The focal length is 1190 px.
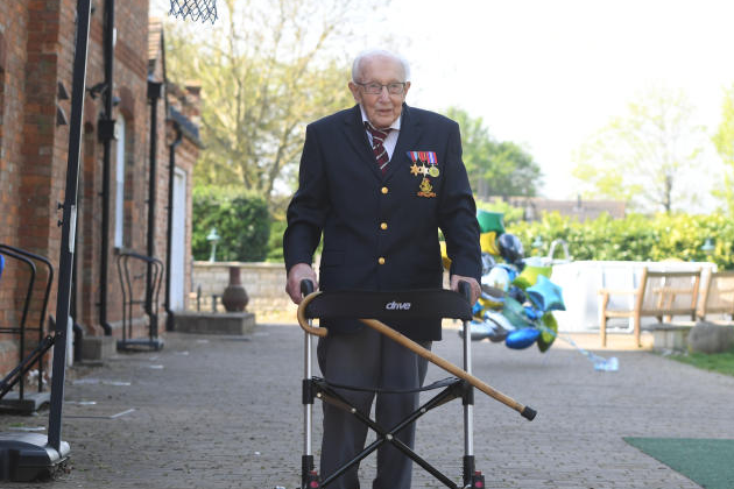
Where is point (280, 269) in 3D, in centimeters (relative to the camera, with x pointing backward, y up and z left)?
(-2965, -62, 216)

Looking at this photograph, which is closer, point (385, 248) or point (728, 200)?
point (385, 248)

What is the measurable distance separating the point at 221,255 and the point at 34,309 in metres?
21.7

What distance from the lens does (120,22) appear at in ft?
52.9

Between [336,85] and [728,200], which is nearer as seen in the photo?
[336,85]

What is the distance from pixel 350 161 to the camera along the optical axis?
4.78m

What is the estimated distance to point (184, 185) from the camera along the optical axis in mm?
25052

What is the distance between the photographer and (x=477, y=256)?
481 cm

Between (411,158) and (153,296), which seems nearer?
(411,158)

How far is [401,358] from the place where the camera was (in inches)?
187

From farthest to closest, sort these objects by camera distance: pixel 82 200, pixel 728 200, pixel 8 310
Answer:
1. pixel 728 200
2. pixel 82 200
3. pixel 8 310

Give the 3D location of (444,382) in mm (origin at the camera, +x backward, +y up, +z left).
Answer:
(-4715, -547, -307)

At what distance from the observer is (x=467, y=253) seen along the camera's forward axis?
15.7 feet

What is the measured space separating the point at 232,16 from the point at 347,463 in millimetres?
33133

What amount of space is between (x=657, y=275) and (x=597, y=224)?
1279 cm

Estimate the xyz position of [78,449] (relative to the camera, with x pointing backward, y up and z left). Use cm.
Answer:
(-727, -125, 175)

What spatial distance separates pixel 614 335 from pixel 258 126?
65.1 feet

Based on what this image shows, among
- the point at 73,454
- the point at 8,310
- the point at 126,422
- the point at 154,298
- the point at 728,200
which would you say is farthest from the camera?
the point at 728,200

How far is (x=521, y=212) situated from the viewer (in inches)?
3132

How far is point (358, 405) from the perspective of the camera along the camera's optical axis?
4750 mm

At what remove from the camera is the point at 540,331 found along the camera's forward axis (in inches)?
575

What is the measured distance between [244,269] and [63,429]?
21.9m

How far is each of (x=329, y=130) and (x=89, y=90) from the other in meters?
9.79
